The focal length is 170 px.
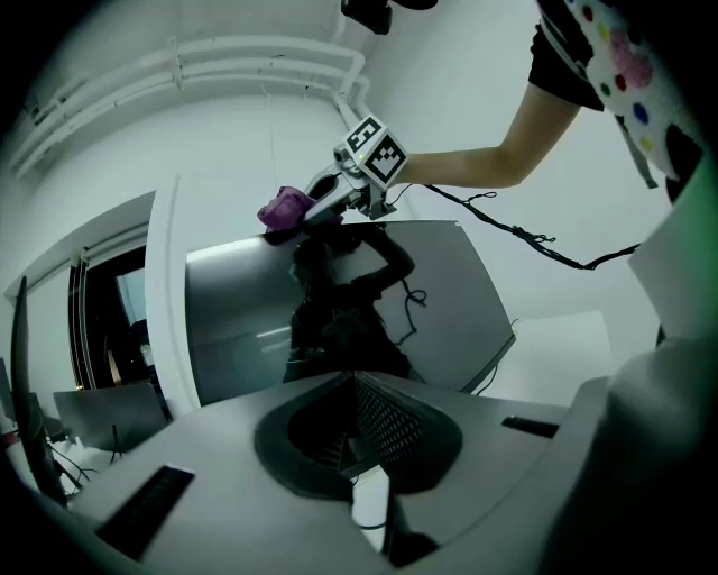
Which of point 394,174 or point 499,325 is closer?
point 394,174

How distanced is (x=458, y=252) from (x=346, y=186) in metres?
0.312

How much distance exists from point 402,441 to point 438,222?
0.450 meters

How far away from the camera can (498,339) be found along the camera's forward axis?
32.5 cm

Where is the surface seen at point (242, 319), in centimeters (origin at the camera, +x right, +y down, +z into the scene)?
(-14.8, 4.1, 19.1)

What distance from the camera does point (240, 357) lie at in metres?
0.175

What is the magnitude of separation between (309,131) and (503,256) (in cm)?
135.7

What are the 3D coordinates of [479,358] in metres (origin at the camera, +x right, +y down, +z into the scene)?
(0.247, 0.147, 0.288)

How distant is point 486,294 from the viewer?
1.189ft

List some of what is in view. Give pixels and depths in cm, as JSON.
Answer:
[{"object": "monitor", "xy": [449, 304], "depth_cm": 31.1}]

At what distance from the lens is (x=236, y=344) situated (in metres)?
0.178

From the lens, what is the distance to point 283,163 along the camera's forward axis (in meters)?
0.712

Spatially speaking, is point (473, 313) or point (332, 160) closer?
point (473, 313)

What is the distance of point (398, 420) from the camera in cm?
6.9

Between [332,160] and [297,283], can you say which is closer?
[297,283]

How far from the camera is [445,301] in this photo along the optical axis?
1.020 feet

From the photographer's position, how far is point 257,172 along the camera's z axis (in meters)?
0.649

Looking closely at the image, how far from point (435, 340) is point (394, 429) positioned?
0.233 metres
